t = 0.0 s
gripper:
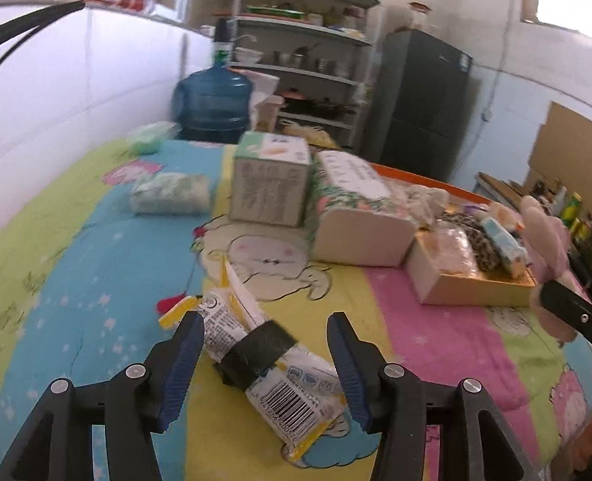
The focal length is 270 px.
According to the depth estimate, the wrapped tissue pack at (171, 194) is 23.4 centimeters from the camera.
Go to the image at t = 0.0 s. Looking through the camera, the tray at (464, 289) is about 20.3 centimeters away.
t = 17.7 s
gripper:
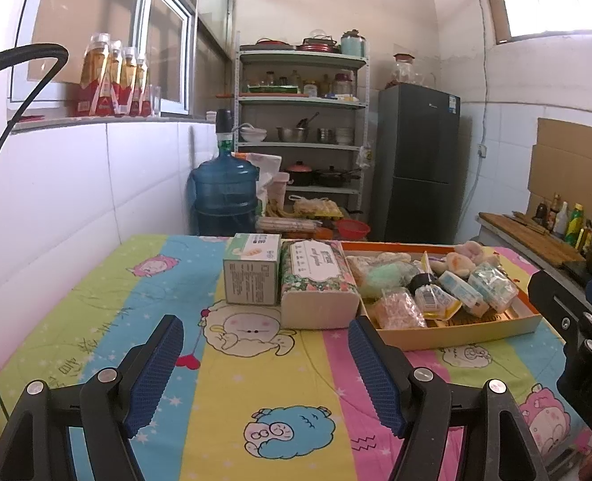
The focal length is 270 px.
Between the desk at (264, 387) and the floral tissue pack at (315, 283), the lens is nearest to the desk.
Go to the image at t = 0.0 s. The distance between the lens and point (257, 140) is 25.4 centimeters.
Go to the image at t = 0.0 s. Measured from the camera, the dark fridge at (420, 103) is 164.6 centimeters away.
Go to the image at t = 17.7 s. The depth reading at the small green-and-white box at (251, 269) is 32.4 centimeters.
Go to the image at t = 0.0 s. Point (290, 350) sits 11.8 centimeters from the camera.
